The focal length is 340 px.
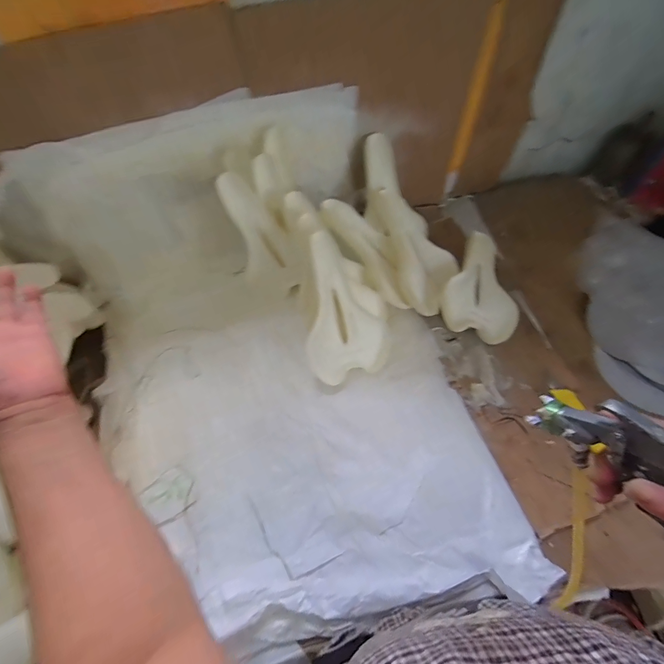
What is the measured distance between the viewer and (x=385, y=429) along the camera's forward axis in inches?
24.13

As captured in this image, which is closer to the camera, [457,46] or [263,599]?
[263,599]

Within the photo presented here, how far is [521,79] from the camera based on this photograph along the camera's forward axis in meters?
0.67

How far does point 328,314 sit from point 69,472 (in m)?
0.43

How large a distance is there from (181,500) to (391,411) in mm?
392

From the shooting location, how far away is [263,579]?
51.1 cm

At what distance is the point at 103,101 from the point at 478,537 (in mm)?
895

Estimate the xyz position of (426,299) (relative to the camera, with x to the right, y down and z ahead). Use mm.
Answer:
(187, -64, 676)

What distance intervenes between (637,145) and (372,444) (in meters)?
0.93

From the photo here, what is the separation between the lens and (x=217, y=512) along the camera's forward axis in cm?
57.1

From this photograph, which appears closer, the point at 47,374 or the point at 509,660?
the point at 509,660

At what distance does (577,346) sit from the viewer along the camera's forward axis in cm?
67.3

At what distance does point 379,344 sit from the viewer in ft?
2.12

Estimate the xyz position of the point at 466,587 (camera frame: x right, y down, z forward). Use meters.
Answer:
(0.198, 0.377, 0.504)

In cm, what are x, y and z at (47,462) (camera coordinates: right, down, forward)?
(-22.1, 10.2, 26.5)

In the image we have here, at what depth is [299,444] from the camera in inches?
24.47

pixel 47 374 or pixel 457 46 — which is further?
pixel 457 46

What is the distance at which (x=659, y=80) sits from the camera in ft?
2.41

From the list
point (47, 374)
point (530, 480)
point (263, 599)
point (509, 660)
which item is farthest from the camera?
point (530, 480)

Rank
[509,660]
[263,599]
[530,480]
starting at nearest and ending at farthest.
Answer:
1. [509,660]
2. [263,599]
3. [530,480]

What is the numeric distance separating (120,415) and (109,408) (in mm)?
31

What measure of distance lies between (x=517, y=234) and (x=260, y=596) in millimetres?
890

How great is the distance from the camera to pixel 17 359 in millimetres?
292
